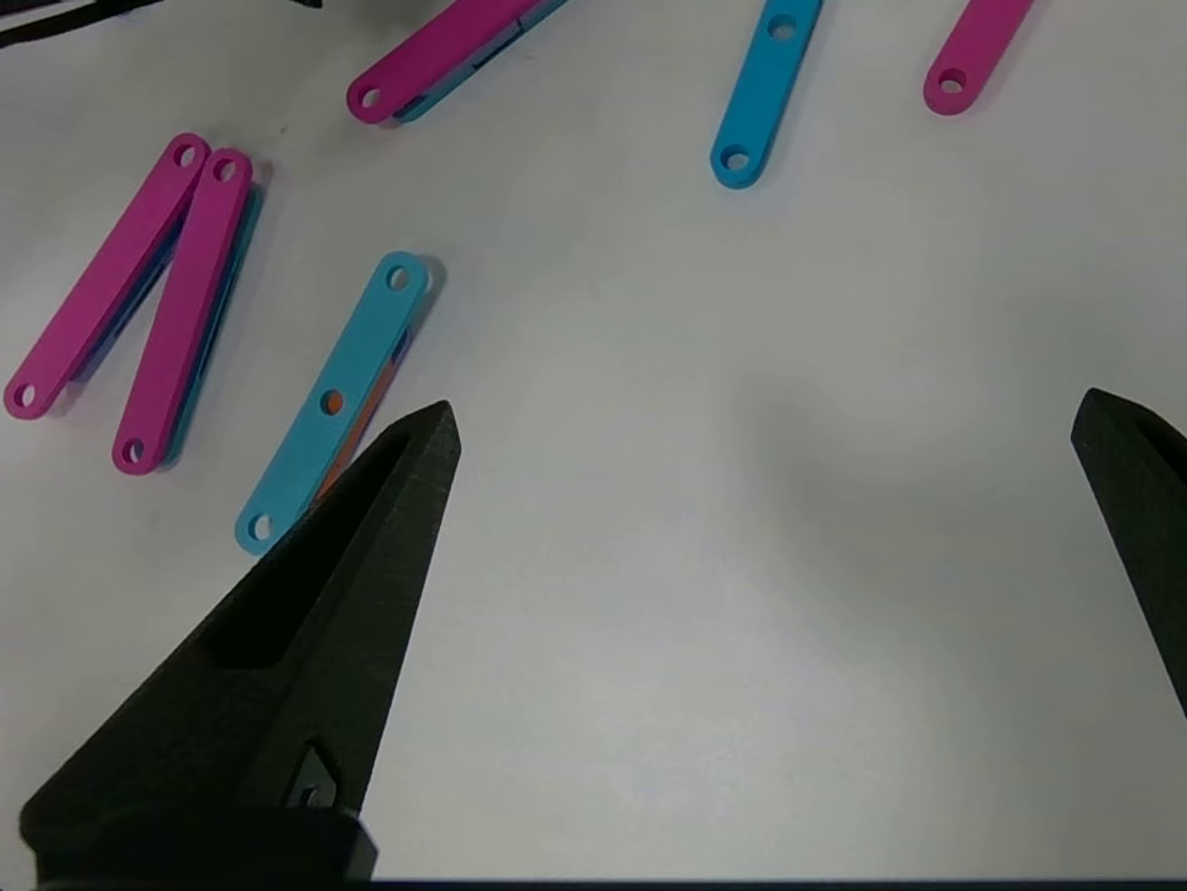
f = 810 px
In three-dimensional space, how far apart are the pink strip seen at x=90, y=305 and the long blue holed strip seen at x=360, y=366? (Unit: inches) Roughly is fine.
5 in
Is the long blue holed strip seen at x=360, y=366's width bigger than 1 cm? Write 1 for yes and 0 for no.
1
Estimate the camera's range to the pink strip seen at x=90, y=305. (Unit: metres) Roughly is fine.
0.31 m
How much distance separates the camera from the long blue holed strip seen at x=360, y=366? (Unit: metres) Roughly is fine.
0.28 m
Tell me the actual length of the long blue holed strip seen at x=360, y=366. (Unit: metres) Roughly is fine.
0.12 m
